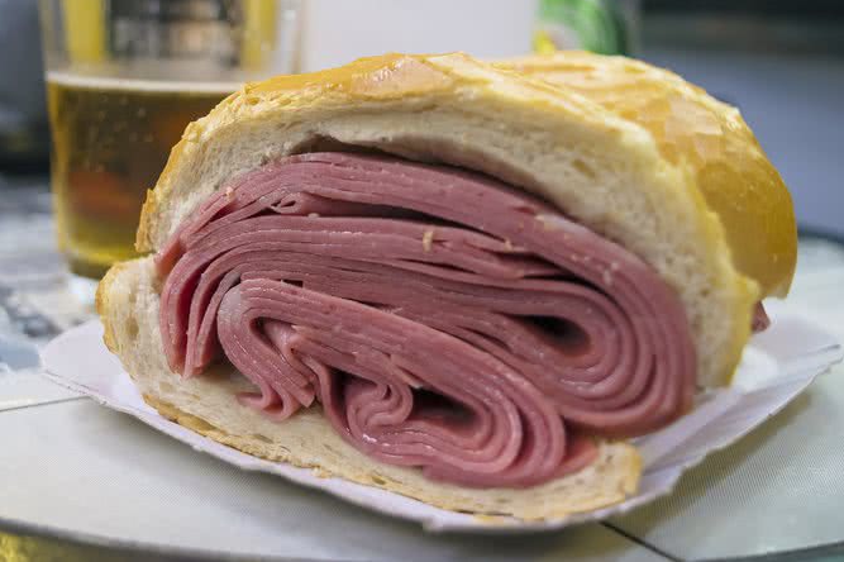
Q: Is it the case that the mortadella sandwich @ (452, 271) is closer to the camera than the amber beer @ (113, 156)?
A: Yes.
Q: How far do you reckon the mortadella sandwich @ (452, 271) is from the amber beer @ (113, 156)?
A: Roughly 15.0 centimeters.
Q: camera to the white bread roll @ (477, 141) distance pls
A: The camera is 28.4 centimeters from the white bread roll @ (477, 141).
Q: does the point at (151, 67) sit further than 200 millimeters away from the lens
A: Yes.
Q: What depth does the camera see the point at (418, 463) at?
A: The camera is 29.1 centimeters from the point at (418, 463).
